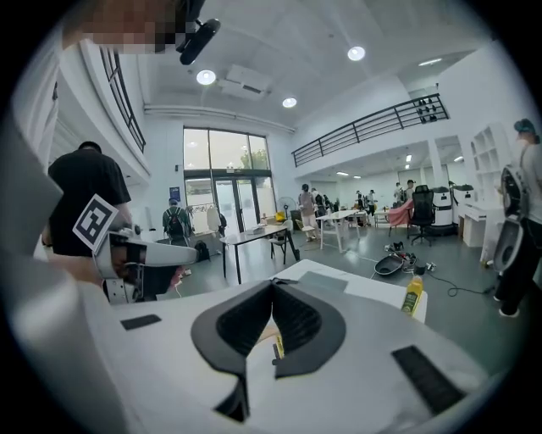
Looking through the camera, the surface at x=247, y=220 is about fifteen feet away.
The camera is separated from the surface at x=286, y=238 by eight feet.
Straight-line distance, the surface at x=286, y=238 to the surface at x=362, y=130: thirteen feet.
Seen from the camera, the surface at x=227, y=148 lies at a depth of thirteen feet.
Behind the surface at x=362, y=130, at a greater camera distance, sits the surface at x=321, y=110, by three feet.
